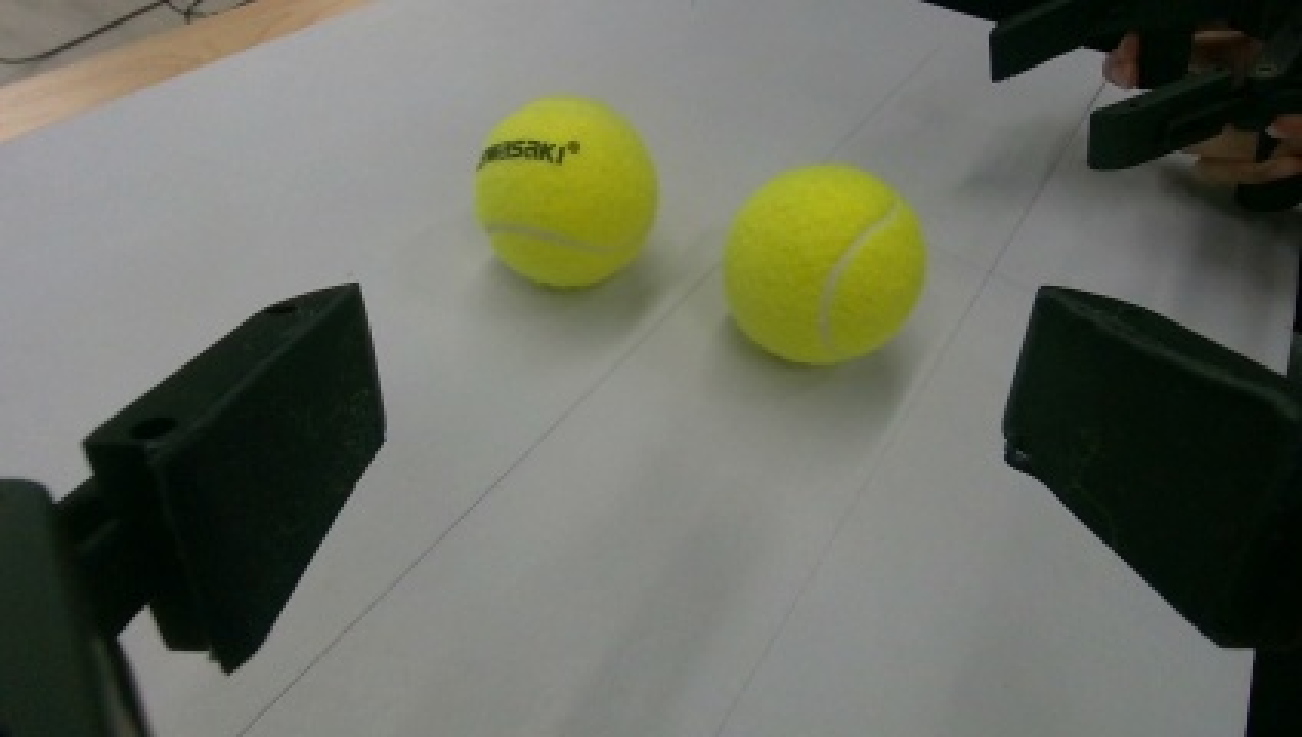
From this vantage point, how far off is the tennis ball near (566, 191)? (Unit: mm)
214
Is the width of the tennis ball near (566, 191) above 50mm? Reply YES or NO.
YES.
